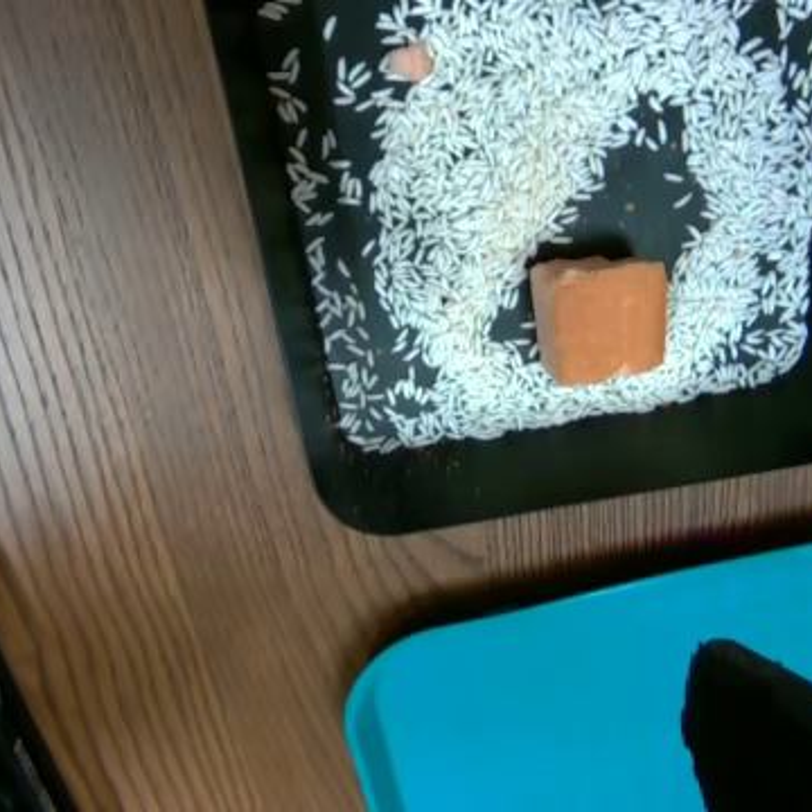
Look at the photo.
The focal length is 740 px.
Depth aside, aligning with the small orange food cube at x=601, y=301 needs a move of 3.1 in right and 0.1 in up.
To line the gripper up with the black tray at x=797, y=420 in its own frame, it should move 6.5 in right and 1.9 in down.
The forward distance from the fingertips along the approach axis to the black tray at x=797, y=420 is 6.4 in.
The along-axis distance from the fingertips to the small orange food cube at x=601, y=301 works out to 5.7 in.
